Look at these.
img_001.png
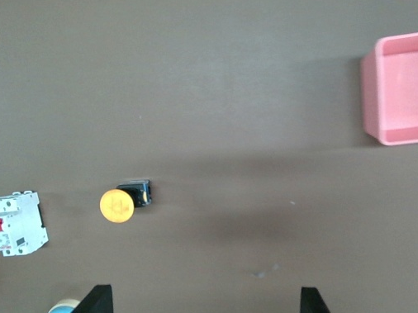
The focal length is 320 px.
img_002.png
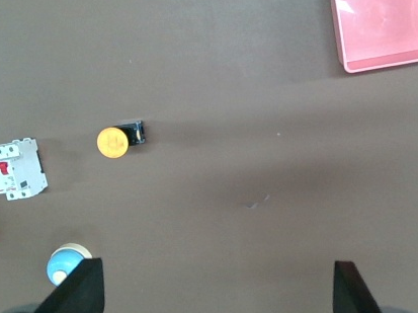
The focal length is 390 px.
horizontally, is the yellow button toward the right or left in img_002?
left
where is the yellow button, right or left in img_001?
left
